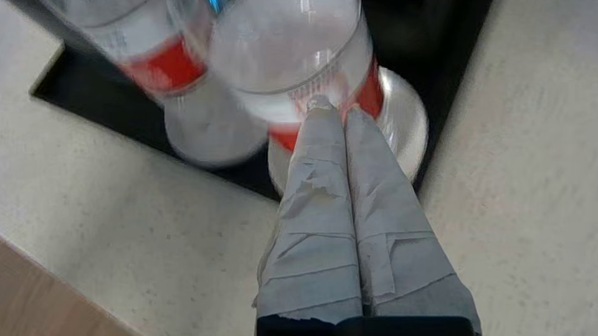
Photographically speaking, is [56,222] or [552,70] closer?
[552,70]

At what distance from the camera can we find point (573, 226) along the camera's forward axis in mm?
213

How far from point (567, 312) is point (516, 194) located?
0.064 meters

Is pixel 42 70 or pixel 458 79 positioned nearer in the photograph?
pixel 458 79

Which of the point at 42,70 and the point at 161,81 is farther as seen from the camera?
the point at 42,70

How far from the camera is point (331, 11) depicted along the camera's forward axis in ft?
0.460

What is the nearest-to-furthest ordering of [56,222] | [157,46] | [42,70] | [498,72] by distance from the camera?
[157,46] → [498,72] → [56,222] → [42,70]

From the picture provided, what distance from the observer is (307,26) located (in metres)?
0.142

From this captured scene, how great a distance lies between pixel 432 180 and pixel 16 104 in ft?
1.277

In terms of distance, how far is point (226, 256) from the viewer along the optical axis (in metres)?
0.274

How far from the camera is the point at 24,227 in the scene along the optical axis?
32.6cm

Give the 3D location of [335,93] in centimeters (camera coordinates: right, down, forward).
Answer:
(1.4, -3.0, 15.7)

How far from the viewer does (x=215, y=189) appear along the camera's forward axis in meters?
0.289

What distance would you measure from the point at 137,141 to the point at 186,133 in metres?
0.054

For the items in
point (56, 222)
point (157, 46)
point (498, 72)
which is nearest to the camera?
point (157, 46)

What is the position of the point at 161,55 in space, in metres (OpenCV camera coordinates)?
(-0.075, -0.061, 0.216)

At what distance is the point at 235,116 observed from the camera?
283 millimetres

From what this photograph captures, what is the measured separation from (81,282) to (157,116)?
134mm

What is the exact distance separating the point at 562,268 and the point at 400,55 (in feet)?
0.503

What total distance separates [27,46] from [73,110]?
0.433 ft

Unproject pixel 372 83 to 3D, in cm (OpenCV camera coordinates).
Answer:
(3.3, -3.7, 17.5)

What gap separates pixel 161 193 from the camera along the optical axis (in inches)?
11.67

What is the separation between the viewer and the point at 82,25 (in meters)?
0.199
